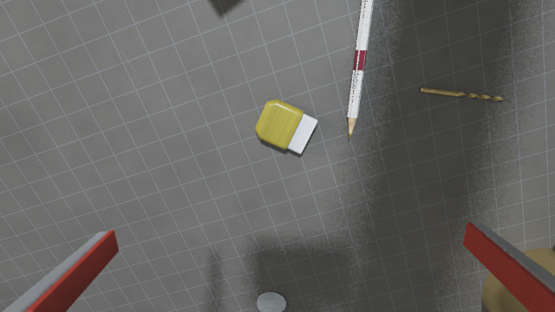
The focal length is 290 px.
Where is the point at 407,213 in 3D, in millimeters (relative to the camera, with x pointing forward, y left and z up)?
(224, -100, -45)

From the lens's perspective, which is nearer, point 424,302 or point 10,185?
point 10,185

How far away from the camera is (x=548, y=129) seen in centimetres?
20.0

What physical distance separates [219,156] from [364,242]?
0.13 metres

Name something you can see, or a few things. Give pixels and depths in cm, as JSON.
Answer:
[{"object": "pencil", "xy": [359, 62], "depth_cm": 18.2}, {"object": "plug", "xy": [284, 126], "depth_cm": 19.2}, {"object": "coin", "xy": [271, 302], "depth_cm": 25.3}]

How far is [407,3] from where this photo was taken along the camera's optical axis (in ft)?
0.58

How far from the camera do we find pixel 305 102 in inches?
7.78

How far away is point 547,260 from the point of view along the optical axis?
21.9 cm

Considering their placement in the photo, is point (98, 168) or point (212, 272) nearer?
point (98, 168)

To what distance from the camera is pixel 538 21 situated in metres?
0.18

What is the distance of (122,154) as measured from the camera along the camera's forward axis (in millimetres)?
212

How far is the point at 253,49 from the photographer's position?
0.614 feet

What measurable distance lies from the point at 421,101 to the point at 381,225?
98 millimetres

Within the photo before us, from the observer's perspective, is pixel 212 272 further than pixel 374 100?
Yes

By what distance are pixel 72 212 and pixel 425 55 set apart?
283mm

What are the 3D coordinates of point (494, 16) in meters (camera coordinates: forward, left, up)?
(0.178, -0.134, 0.086)

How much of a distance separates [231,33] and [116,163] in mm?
127

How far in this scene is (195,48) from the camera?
187 millimetres
